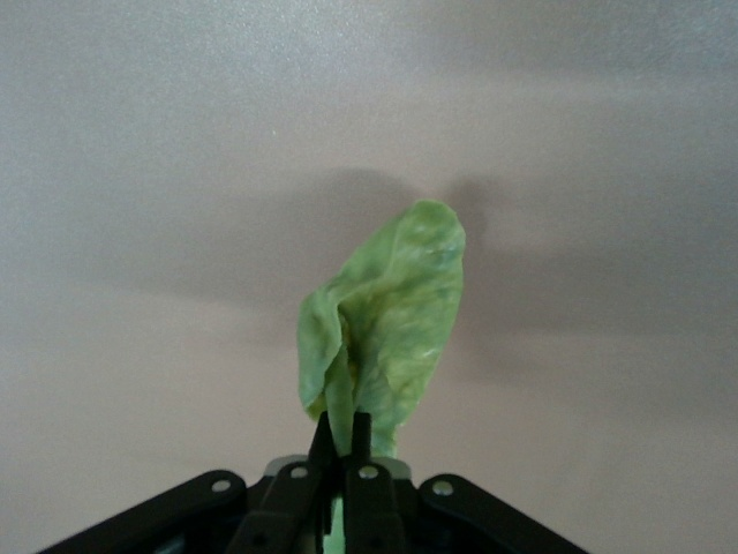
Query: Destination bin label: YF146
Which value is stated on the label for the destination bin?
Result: YF146
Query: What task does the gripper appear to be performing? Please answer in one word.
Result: Grasping
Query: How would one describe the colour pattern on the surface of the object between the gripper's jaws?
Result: Mottled light and darker green
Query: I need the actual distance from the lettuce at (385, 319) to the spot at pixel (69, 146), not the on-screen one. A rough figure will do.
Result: approx 7 inches
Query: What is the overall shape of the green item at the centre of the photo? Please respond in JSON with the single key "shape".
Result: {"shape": "elongated and irregular, with a rounded top and a folded side"}
